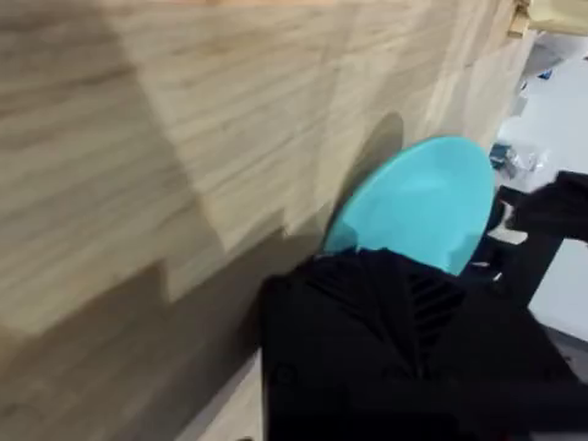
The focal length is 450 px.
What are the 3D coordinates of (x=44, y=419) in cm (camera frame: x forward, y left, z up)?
(8.1, 4.8, -3.8)

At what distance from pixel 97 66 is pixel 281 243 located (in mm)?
98

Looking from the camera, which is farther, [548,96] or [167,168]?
[548,96]

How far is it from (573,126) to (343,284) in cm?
219.7

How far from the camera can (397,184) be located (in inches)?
8.34

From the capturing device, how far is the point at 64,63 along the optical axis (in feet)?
0.20

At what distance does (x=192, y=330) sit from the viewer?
0.396 ft

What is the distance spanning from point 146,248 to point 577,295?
7.999ft

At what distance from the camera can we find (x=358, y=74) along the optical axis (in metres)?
0.16

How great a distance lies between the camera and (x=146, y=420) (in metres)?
0.12

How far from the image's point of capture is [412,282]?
15.3 centimetres

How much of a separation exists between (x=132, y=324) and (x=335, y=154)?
10.2cm

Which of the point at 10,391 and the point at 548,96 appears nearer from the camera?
the point at 10,391

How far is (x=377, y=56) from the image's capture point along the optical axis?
172 mm

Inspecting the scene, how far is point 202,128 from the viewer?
0.305 ft

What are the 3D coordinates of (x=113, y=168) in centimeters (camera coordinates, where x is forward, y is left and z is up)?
(7.5, 3.1, 0.9)

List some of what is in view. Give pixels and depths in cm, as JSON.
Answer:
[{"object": "plate", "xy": [417, 195], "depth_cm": 21.8}]

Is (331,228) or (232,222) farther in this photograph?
(331,228)
